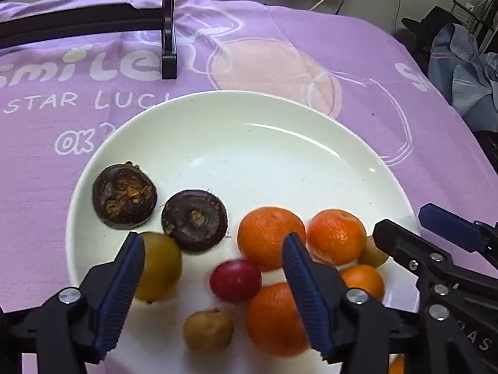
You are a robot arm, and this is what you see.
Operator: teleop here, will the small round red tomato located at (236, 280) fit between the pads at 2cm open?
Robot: no
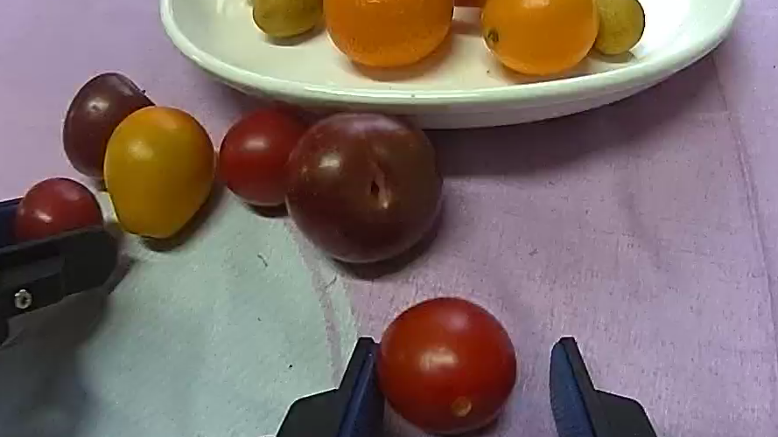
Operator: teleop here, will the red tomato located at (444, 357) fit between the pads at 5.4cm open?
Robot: yes
